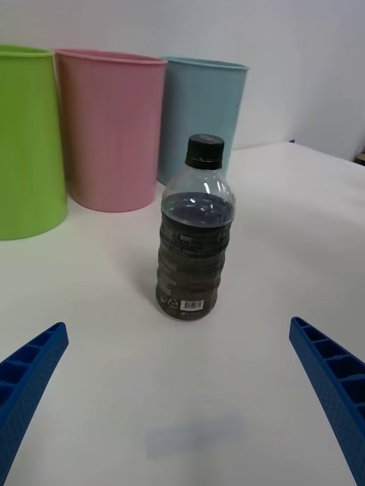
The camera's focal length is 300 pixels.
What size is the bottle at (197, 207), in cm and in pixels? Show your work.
True size ≈ 18.3 cm
Edges: (191, 319), (202, 134)
Apparent size = sqrt((202 - 191)^2 + (319 - 134)^2) = 185 px
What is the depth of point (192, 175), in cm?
25.3
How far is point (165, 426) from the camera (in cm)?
22.8
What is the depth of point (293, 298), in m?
0.36
